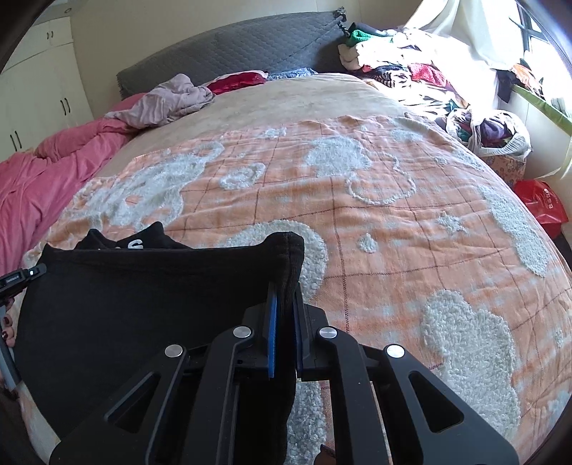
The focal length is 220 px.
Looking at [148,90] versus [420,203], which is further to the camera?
[148,90]

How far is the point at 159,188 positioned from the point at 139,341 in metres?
0.264

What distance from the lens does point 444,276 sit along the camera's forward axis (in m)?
0.135

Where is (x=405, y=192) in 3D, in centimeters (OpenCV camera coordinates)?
(13.1, -4.5, 21.1)

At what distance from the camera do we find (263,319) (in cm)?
8.3

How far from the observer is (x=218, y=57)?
1.320 meters

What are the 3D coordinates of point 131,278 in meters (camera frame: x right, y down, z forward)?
(-0.140, 0.040, 0.162)

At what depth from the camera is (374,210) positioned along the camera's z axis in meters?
0.197

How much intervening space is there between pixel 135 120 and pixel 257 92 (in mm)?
622

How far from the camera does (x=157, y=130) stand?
0.763m

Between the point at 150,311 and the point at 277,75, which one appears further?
the point at 277,75

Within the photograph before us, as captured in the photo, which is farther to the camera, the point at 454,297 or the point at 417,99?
the point at 417,99

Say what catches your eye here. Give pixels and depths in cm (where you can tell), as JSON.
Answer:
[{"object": "full basket", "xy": [489, 132]}, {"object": "grey headboard", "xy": [232, 50], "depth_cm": 128.6}, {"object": "black garment", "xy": [143, 304], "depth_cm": 14.1}, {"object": "red cloth", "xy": [237, 78], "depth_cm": 120.7}, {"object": "orange blanket", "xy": [393, 232], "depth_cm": 17.5}, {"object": "red bag", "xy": [543, 207]}]

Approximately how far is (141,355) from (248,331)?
10.2 cm

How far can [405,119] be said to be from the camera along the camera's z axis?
377 millimetres

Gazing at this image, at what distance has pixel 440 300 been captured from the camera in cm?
12.3

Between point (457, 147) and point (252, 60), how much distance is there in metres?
1.739

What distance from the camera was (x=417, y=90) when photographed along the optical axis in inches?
36.83
